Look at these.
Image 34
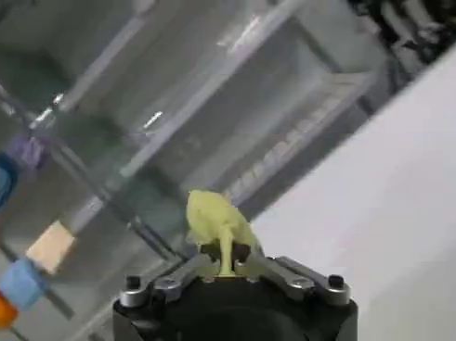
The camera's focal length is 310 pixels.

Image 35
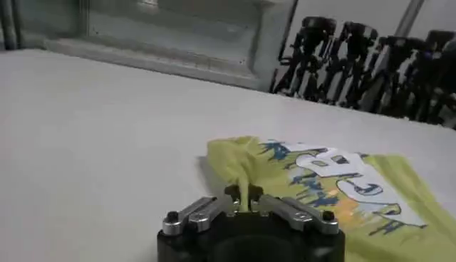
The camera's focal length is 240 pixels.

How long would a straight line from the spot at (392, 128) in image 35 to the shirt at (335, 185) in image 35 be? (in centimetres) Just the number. 46
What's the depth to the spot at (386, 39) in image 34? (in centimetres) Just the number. 128
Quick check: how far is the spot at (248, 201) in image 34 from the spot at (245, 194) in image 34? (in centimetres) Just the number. 40
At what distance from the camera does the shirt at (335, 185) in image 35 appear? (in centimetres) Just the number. 25
